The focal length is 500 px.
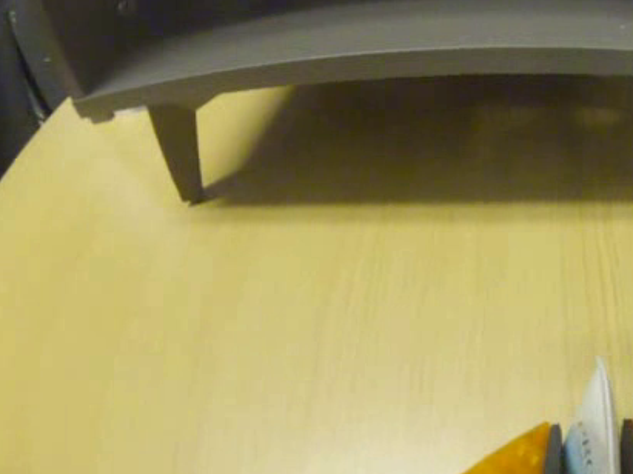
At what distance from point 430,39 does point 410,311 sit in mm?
149

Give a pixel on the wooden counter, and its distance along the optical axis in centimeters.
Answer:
[288, 328], 27.2 centimeters

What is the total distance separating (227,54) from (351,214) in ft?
0.428

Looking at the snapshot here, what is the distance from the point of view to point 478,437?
0.200 metres

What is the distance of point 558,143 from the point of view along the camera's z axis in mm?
287

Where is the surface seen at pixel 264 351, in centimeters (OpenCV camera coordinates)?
(-3.3, 6.7, 27.0)

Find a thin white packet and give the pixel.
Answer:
(595, 459)

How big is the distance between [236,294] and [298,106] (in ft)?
0.598

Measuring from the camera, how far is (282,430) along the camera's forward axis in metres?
0.239

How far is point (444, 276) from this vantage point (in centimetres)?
25.8

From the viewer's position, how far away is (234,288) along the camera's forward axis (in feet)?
0.997

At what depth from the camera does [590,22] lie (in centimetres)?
17.8

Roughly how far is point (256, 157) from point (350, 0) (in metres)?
0.153

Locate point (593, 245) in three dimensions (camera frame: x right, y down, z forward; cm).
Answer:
(14.4, 0.5, 23.5)

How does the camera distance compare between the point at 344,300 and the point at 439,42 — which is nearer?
the point at 439,42

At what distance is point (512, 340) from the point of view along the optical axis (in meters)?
0.221

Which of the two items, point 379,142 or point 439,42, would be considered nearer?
point 439,42

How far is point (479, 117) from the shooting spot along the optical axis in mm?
324

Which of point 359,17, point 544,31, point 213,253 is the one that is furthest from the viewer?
point 213,253

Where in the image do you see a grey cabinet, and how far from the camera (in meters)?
(413,50), 0.196 meters
